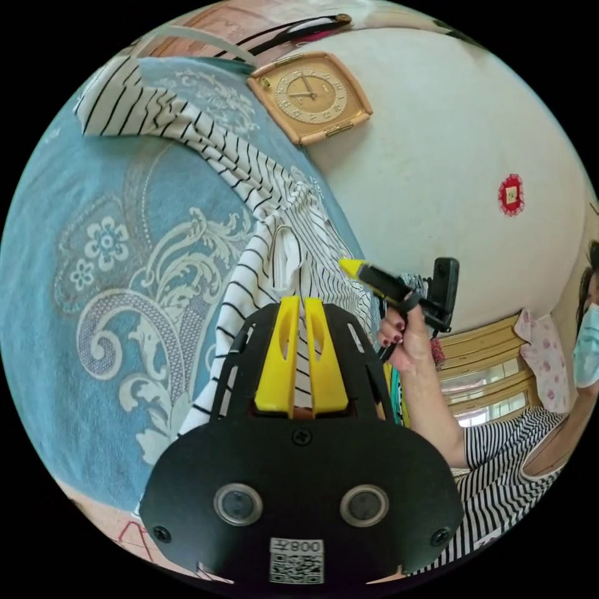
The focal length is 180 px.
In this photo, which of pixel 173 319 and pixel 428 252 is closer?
pixel 173 319

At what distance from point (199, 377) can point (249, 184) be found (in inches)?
12.25

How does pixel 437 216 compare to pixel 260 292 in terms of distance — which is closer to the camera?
pixel 260 292

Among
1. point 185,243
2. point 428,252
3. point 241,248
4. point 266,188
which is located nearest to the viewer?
point 185,243

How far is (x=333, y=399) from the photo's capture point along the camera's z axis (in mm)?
64

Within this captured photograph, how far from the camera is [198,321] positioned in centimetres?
16.7

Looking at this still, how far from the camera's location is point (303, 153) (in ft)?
2.21

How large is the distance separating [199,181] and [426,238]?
131.1 centimetres

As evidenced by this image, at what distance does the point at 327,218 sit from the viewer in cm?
62.2

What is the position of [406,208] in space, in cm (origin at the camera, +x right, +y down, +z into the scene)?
(64.0, -59.7, 89.0)

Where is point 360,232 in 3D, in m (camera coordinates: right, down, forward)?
(0.380, -0.485, 1.092)

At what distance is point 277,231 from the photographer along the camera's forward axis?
0.32m

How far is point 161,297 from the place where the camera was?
0.447 ft

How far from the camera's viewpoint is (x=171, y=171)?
147 mm

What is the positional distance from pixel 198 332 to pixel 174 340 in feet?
0.10

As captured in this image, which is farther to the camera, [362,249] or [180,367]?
[362,249]

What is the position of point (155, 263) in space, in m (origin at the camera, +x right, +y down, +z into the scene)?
(-0.146, -0.040, 0.134)

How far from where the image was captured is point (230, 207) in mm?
236

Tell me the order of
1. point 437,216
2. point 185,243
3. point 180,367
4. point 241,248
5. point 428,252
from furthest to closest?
point 428,252
point 437,216
point 241,248
point 185,243
point 180,367

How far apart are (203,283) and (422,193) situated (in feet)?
3.96

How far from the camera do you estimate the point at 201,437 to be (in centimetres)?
4.3

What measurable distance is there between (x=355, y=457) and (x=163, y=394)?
164 millimetres

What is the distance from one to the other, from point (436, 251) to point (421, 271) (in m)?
0.20
